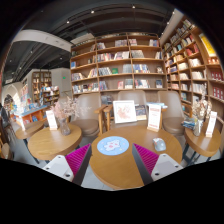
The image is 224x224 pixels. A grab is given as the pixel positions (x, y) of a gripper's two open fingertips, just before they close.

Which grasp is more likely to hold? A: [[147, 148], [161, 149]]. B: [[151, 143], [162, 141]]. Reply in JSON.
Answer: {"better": "B", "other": "finger_hits_object"}

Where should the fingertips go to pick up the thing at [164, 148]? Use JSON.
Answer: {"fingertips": [[153, 145], [166, 146]]}

